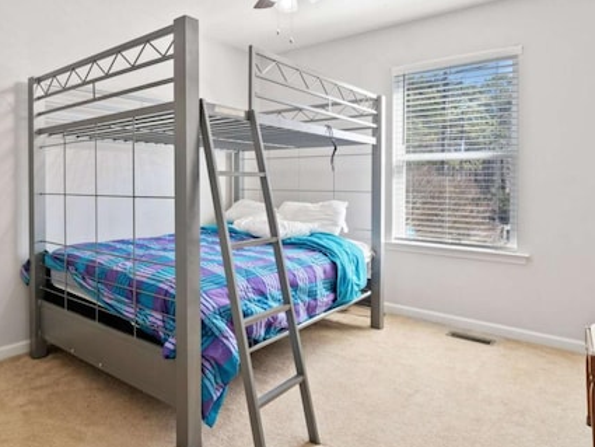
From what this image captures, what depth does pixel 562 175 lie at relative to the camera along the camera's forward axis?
313 centimetres

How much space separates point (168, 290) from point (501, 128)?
2722 mm

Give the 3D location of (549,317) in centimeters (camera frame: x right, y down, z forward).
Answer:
(172, 64, 325)

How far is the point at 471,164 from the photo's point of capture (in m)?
3.46

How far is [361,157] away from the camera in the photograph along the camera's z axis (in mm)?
3908

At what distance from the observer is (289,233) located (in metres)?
3.20

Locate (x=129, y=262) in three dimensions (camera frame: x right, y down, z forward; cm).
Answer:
(-94, 22, 228)

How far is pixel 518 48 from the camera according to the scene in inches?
125

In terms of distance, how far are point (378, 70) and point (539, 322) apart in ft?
7.60

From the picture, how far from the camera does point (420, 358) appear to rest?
291cm

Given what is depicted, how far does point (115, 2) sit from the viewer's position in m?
2.96

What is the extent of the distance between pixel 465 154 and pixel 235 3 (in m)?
2.13

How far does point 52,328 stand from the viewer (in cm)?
248

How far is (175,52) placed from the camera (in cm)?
169

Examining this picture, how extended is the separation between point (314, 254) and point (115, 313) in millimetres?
1343

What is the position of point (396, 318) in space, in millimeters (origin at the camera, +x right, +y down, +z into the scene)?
(801, 779, 3727)

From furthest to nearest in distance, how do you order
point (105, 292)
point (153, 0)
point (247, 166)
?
point (247, 166)
point (153, 0)
point (105, 292)

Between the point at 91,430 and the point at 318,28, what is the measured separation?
340 centimetres

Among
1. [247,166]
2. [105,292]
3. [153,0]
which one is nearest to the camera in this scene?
[105,292]

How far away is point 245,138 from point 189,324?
157 cm

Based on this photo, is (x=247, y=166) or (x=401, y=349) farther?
(x=247, y=166)

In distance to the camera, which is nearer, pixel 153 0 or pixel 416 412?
pixel 416 412

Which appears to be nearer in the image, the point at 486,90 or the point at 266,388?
the point at 266,388
